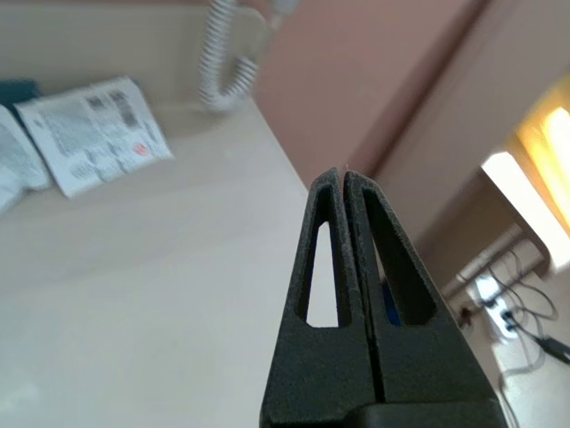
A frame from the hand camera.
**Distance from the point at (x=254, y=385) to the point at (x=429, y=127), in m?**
0.633 meters.

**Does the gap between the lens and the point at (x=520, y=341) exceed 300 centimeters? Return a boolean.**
False

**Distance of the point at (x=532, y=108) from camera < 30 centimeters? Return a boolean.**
False

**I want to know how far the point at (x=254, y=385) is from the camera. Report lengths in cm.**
39.2 centimeters.

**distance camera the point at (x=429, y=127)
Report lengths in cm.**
84.5 centimeters.

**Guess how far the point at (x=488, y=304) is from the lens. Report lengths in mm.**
1448 millimeters.

